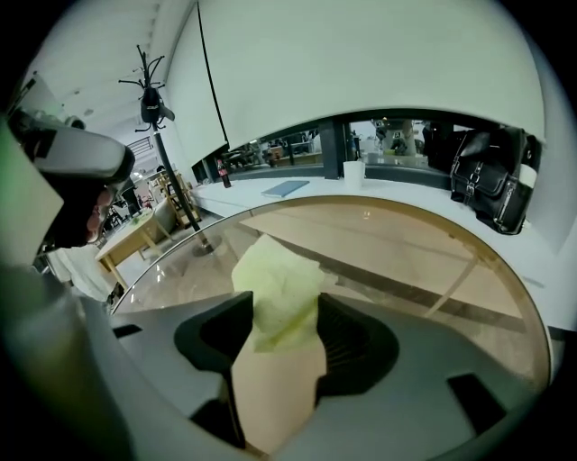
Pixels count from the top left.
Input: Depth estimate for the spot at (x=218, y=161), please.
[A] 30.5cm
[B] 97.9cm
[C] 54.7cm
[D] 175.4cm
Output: B
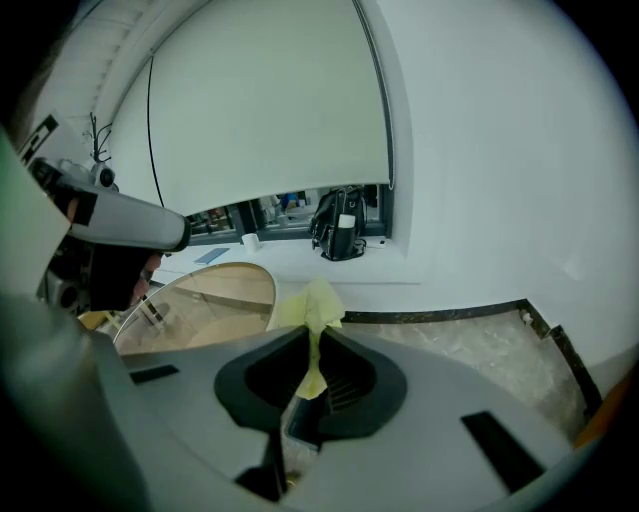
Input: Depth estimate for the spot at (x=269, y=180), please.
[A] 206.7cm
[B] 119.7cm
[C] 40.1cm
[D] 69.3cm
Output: D
